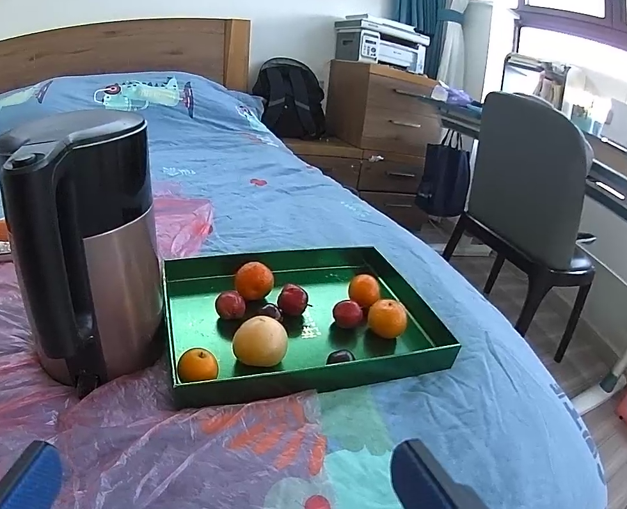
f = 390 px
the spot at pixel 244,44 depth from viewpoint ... 1.68 m.
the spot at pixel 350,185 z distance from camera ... 1.88 m.
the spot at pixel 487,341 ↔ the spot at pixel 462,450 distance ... 0.18 m.
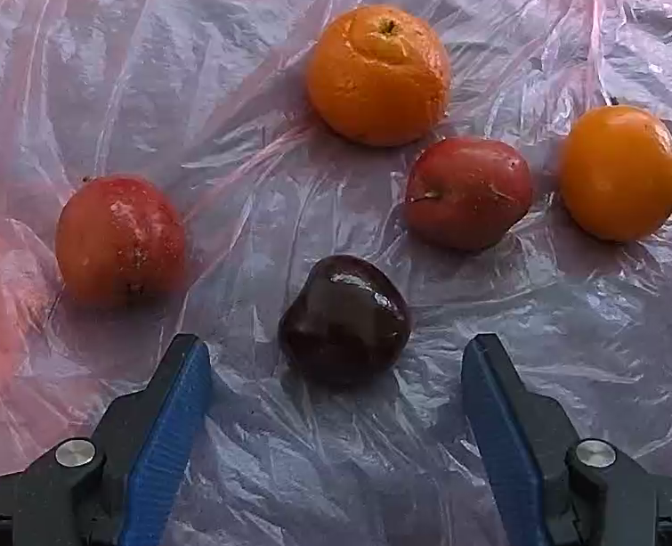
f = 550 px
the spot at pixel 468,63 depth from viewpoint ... 0.18 m.
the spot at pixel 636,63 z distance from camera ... 0.18 m.
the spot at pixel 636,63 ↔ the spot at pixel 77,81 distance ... 0.21 m.
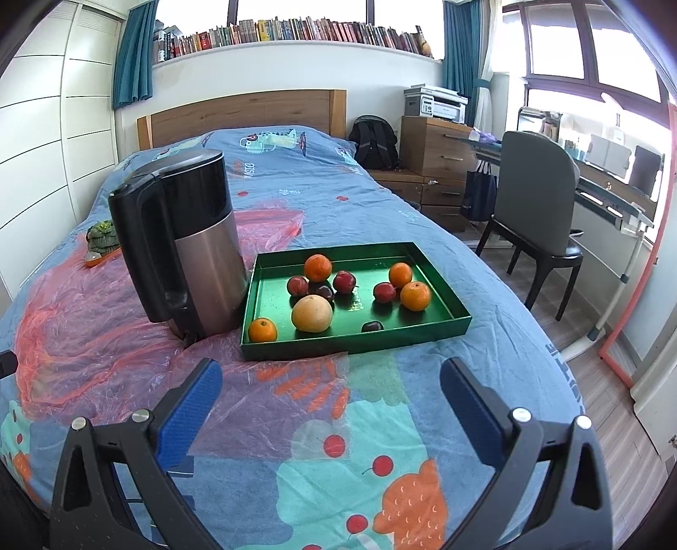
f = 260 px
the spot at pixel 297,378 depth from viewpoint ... 0.27 m.
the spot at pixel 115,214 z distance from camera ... 0.16 m.
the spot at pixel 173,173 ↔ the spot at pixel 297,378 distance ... 0.25 m.
